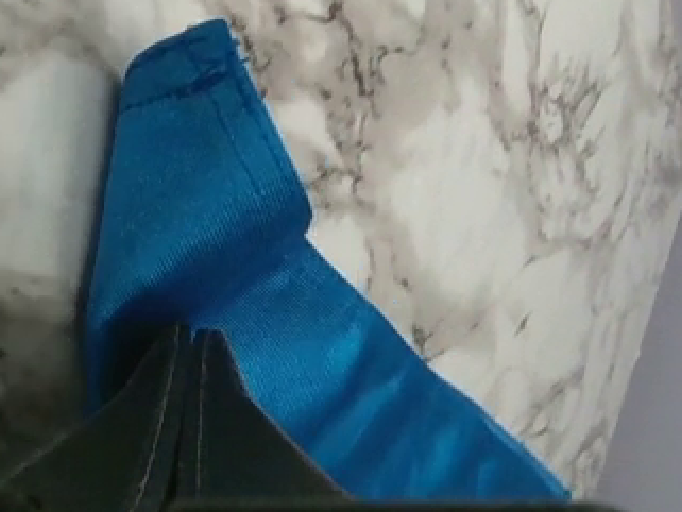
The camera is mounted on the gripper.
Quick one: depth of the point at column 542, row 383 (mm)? 410 mm
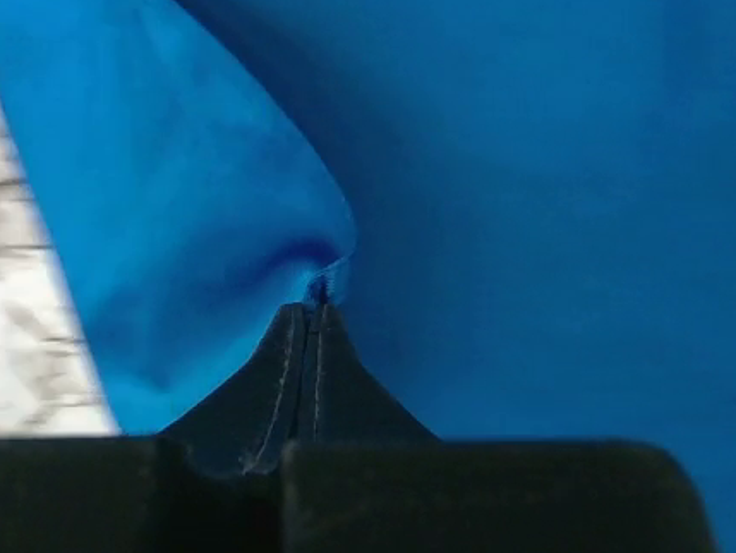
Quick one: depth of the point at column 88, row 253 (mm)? 243 mm
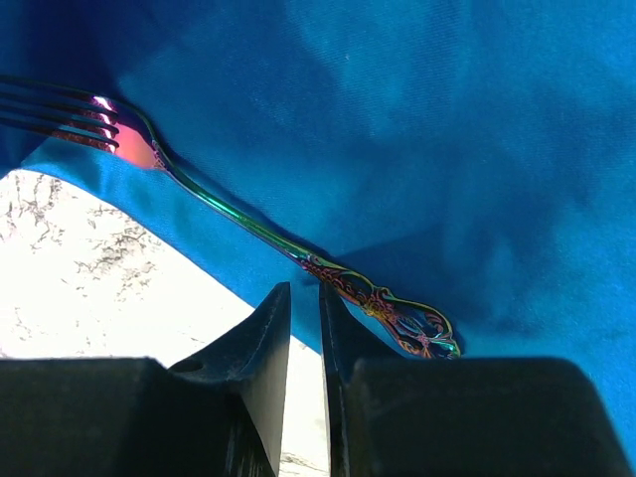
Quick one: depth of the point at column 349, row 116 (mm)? 115 mm
